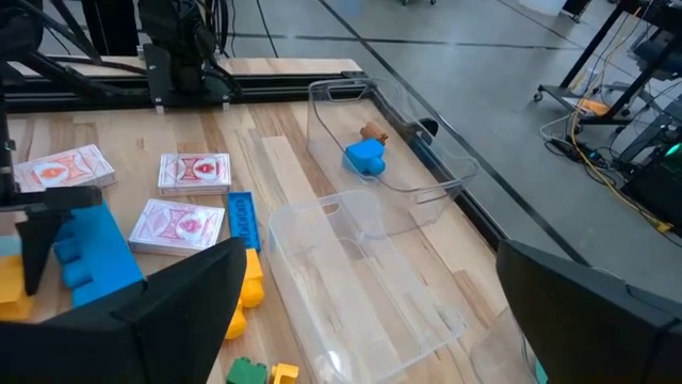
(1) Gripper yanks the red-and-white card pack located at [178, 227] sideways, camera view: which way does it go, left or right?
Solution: right
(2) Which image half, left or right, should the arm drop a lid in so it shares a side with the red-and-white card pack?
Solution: left
